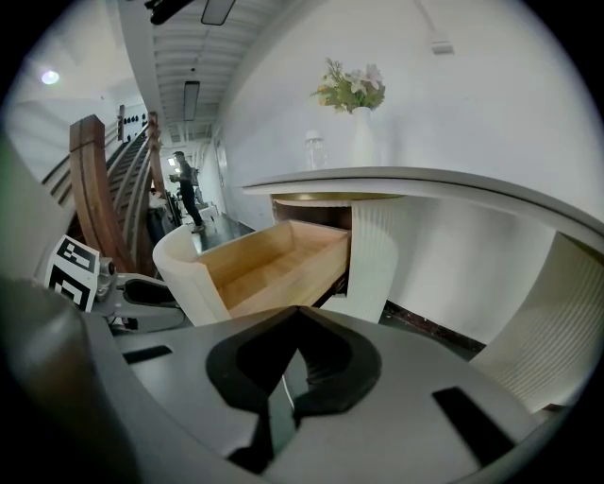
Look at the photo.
(1) At what distance from the camera does the point at [349, 168] appear? [cm] Tell me briefly.
Solution: 13.6 cm.
(2) how far away is the point at [228, 166] from the camera in this shot
[cm] Tell me briefly.
Solution: Roughly 226.6 cm from the viewpoint.
(3) The point at [243, 213] and the point at [393, 295]: which is further from the camera? Answer in a sentence.
Solution: The point at [243, 213] is deeper.
(4) Not the pixel distance, the real one: how far is the point at [349, 168] from the point at [378, 206]? [cm] Answer in a sentence.
Solution: The distance is about 14.9 cm.
(5) So how far away from us is the point at [374, 198] in this picture? [cm] Tell me briefly.
Solution: About 24.1 cm.
(6) The point at [378, 206] or the point at [312, 166]: which one is nearer the camera? Answer in a sentence.
Solution: The point at [378, 206] is nearer.
